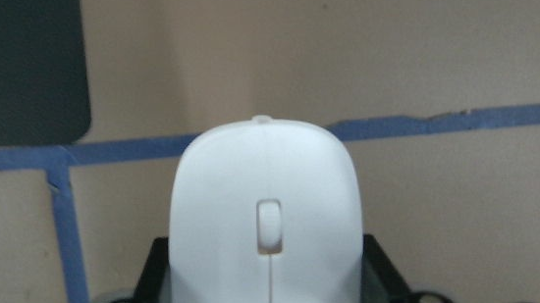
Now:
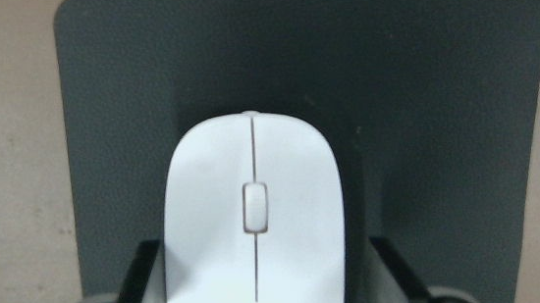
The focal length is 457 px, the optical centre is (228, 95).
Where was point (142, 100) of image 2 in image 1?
out of view
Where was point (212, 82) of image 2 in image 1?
out of view
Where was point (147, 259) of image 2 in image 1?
on the gripper
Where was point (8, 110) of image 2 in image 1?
out of view
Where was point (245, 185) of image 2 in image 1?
moved
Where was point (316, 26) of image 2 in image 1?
out of view
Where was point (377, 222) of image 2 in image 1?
out of view
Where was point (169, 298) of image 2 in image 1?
moved
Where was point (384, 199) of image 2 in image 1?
out of view
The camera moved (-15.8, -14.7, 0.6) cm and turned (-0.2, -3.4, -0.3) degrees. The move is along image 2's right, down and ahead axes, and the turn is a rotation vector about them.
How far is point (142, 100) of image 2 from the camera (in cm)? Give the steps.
Same point in image 1: out of view, so can't triangulate
Depth by eye ≈ 15.7 cm
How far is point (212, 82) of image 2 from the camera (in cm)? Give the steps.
Same point in image 1: out of view, so can't triangulate
Depth by eye ≈ 15.6 cm
